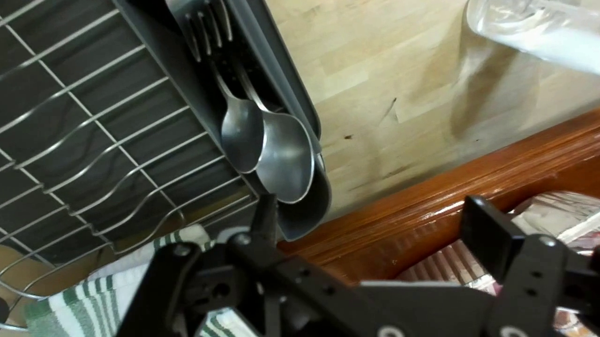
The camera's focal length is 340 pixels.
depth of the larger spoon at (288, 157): 21.4 cm
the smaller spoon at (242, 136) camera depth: 22.0 cm
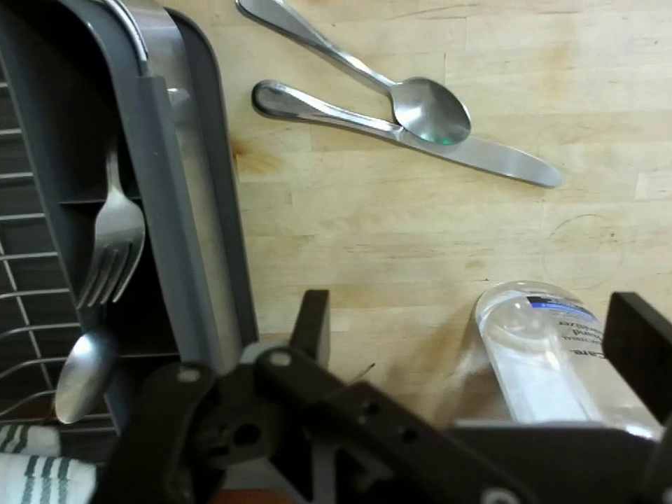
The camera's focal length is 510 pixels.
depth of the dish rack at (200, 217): 33.8 cm
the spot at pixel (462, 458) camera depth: 7.5 cm
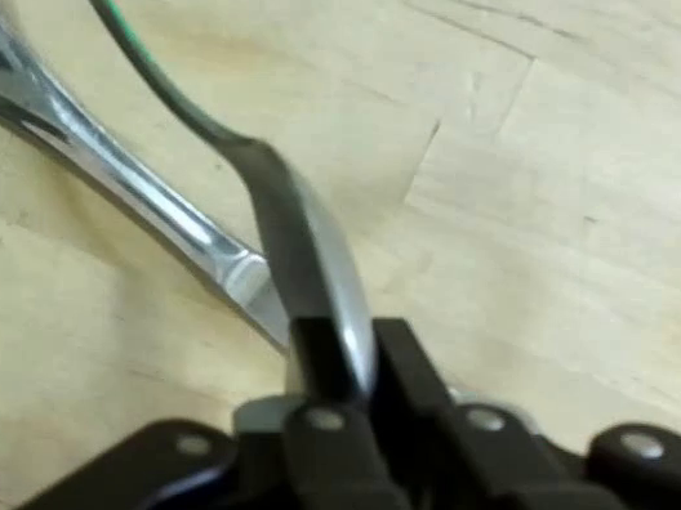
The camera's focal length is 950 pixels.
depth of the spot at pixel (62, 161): 25.0 cm
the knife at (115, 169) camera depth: 25.0 cm
